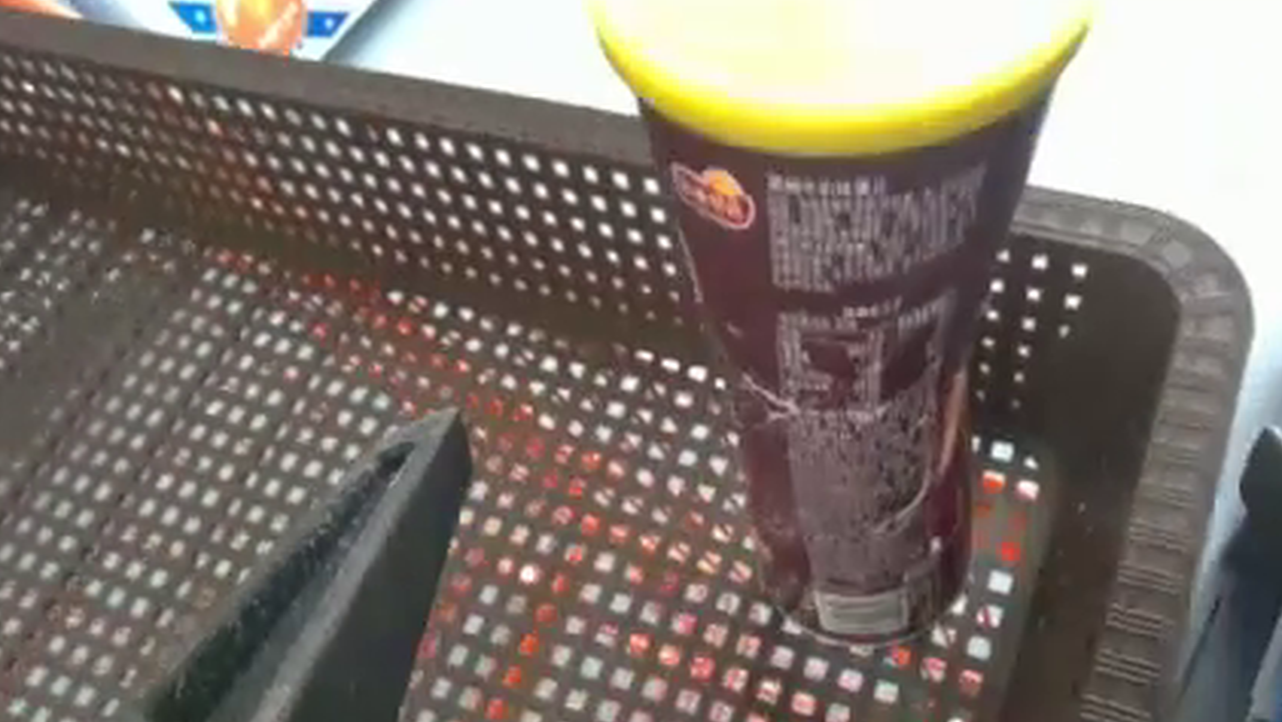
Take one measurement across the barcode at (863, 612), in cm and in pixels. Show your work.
Actual size ≈ 2.5 cm
Opposite edges: (821, 614), (909, 611)
Size in the image = √((909 - 821)² + (614 - 611)²) = 88 px
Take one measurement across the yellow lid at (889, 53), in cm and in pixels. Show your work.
Actual size ≈ 6.6 cm
Opposite edges: (607, 53), (1070, 53)
Size in the image = 1070 - 607 = 463 px
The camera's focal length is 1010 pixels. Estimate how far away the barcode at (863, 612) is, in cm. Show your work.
Distance = focal length · actual size / size in the image = 1010 · 2.5 / 88 = 28.7 cm
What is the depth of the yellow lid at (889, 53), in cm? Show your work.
Distance = focal length · actual size / size in the image = 1010 · 6.6 / 463 = 14.4 cm
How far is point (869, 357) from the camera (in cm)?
18.1
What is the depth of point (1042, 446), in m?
0.333
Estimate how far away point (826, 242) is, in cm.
15.7
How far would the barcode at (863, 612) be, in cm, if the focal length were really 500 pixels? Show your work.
Distance = focal length · actual size / size in the image = 500 · 2.5 / 88 = 14.2 cm
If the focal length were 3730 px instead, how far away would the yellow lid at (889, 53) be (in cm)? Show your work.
Distance = focal length · actual size / size in the image = 3730 · 6.6 / 463 = 53.2 cm
